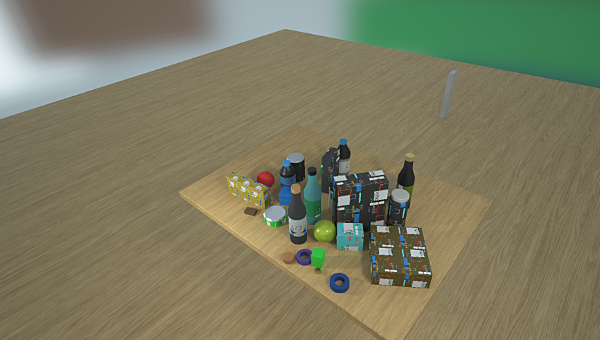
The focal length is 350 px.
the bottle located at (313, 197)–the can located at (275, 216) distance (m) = 0.17
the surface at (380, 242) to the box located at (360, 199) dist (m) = 0.15
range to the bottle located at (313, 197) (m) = 1.19
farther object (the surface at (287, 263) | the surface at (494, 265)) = surface at (494, 265)
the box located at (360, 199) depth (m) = 1.14
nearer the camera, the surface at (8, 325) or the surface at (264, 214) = surface at (264, 214)
